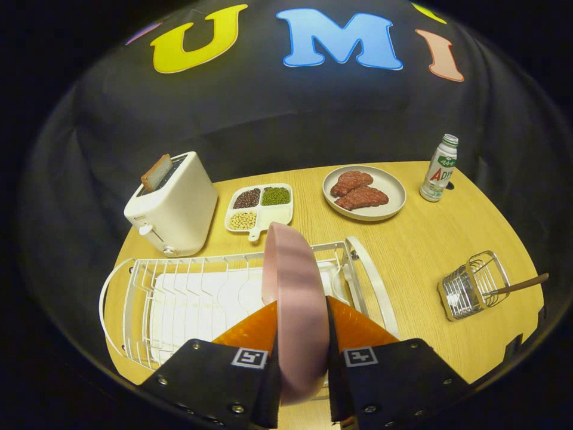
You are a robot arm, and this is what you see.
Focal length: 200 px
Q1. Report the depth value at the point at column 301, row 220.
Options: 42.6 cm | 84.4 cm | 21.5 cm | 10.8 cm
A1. 42.6 cm

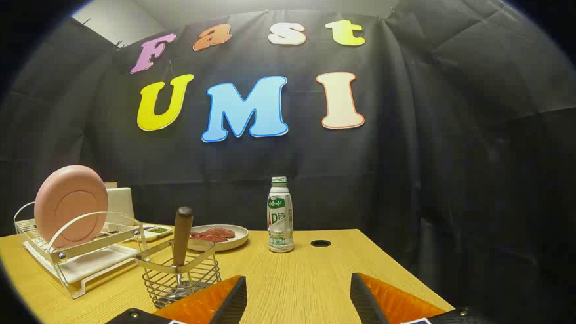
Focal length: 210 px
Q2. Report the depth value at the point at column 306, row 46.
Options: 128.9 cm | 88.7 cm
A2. 88.7 cm

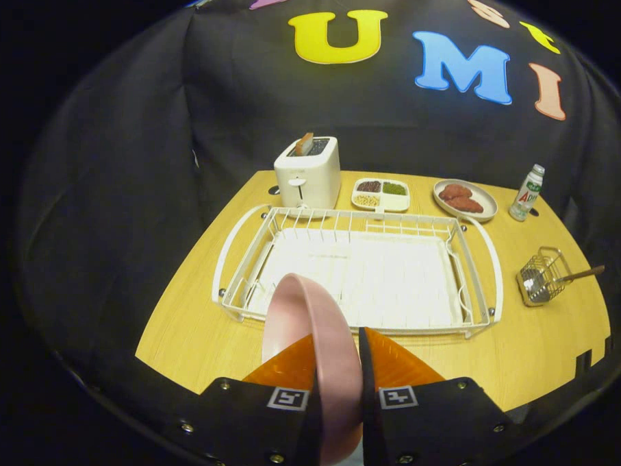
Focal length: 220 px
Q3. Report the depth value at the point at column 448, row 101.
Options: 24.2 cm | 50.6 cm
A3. 50.6 cm

